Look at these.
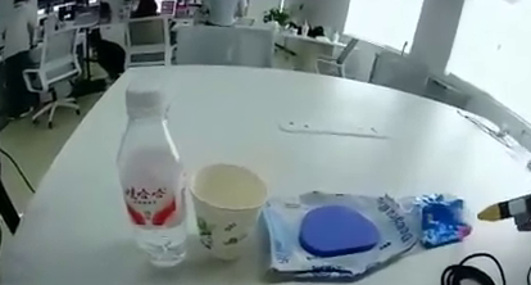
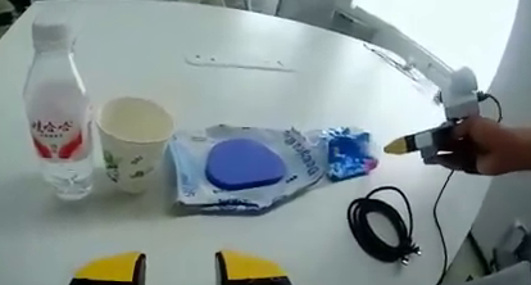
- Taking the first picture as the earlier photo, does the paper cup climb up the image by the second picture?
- yes
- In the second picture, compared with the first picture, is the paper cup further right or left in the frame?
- left
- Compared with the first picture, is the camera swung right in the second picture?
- yes
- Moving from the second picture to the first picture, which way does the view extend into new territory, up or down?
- up
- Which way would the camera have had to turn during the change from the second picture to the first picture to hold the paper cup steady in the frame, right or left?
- right
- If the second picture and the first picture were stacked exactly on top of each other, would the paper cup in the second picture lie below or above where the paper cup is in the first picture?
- above
